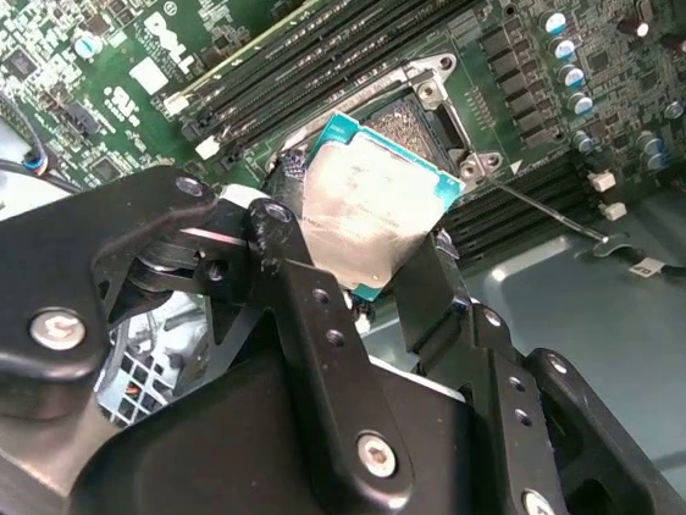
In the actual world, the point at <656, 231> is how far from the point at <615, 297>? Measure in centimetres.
~4.2 cm

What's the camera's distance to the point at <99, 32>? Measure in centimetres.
~20.0 cm

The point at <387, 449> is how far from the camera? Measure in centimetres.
~6.5 cm

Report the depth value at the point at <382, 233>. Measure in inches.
~5.8 in

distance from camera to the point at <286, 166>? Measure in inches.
~5.3 in

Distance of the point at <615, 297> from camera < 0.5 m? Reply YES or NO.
YES

